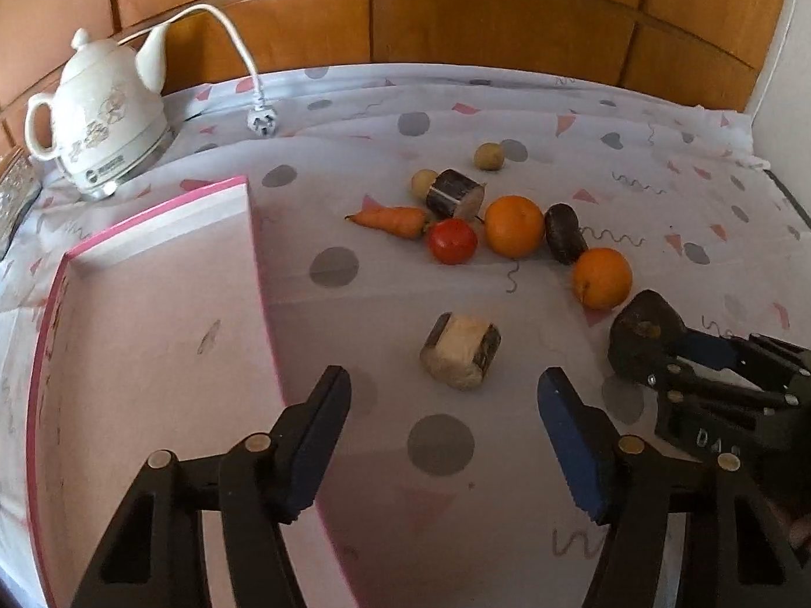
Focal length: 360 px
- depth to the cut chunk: 0.153 meters.
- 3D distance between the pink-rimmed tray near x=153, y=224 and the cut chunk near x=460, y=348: 0.241 meters.
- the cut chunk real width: 0.030 meters.
